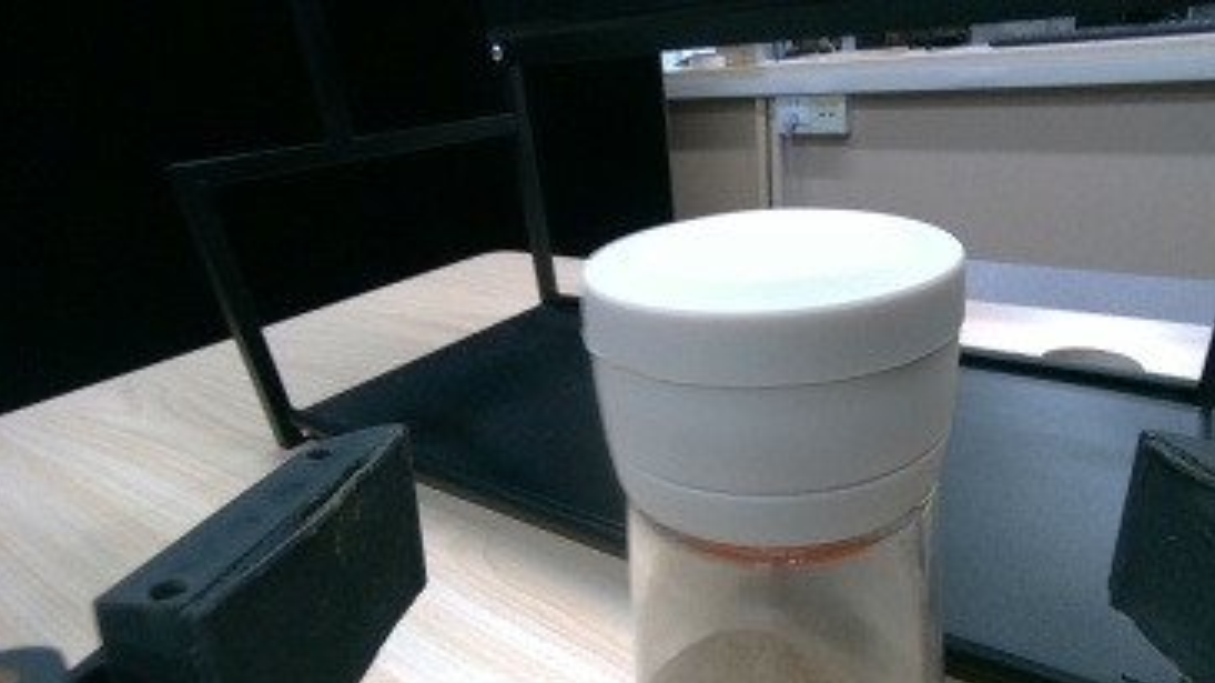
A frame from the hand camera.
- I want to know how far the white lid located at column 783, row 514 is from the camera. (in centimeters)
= 9.5
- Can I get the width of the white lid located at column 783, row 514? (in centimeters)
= 4.8
